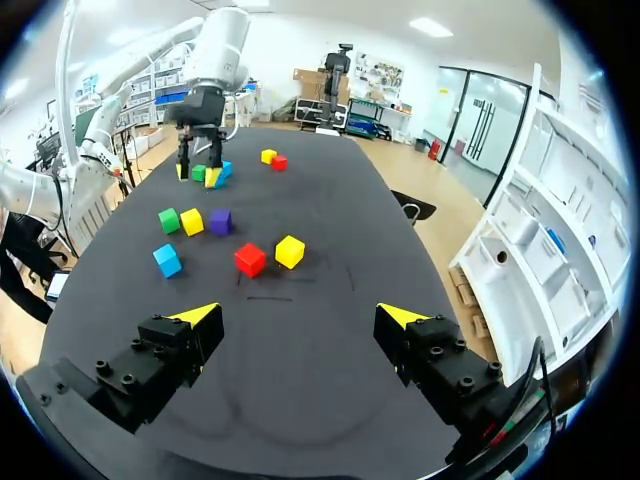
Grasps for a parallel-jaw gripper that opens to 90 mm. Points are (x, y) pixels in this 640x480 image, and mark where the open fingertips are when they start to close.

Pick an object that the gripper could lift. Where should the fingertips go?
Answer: [[179, 232], [206, 220]]

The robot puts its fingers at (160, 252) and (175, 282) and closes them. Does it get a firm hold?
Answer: Yes

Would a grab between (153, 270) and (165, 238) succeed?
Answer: No

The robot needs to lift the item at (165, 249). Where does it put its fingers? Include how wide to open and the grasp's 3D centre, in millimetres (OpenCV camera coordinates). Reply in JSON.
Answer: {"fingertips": [[149, 270], [187, 252]], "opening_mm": 70, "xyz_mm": [-206, 43, 265]}

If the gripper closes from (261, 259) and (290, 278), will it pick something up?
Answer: No

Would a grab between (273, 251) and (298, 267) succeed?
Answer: Yes

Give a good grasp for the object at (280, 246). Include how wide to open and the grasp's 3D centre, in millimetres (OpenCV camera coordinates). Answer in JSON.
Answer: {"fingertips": [[272, 256], [306, 255]], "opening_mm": 52, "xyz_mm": [-25, 35, 312]}

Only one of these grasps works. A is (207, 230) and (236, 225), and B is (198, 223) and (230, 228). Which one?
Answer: A

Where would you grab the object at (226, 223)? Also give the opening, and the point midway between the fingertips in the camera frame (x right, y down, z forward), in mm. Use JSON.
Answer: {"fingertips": [[207, 224], [236, 227]], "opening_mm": 53, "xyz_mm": [-143, -11, 339]}

